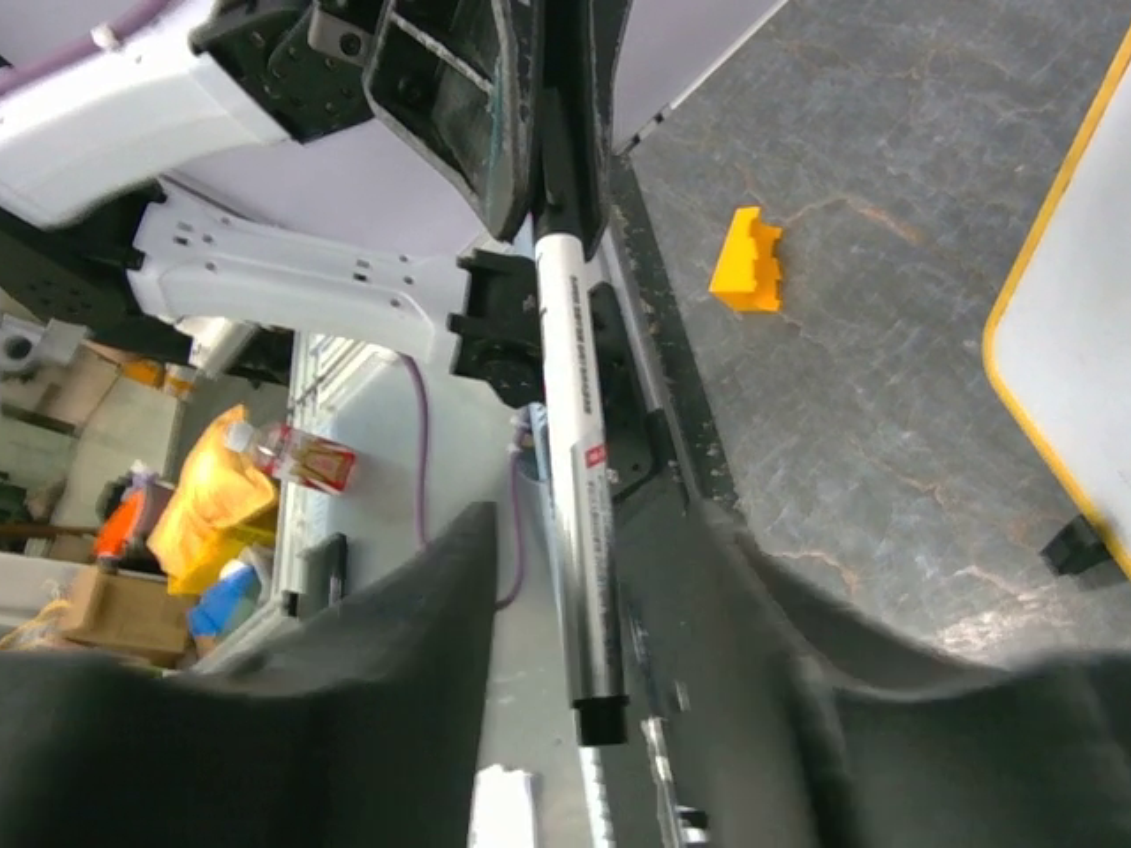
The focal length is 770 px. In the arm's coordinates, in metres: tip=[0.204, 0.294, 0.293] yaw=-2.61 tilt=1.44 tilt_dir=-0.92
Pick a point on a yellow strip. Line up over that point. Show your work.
Yellow strip: at (1108, 89)
Where the gripper would land: (596, 514)
Gap right in the picture ≈ 0.109 m
Gap up in the picture ≈ 0.187 m
Picture right, in the arm's axes = (cos(yaw), sin(yaw)) = (cos(-2.61), sin(-2.61)) = (-0.862, -0.507)
Picture up, in the arm's axes = (-sin(yaw), cos(yaw)) = (0.507, -0.862)
Move = gap right × picture right + gap up × picture up = 0.109 × (-0.862, -0.507) + 0.187 × (0.507, -0.862) = (0.001, -0.216) m
New position = tip + move = (0.204, 0.294) + (0.001, -0.216) = (0.205, 0.078) m
Distance to move = √(0.001² + (-0.216)²) = 0.216 m
Lined up already (within 0.02 m)? 0.216 ≥ 0.02, so no
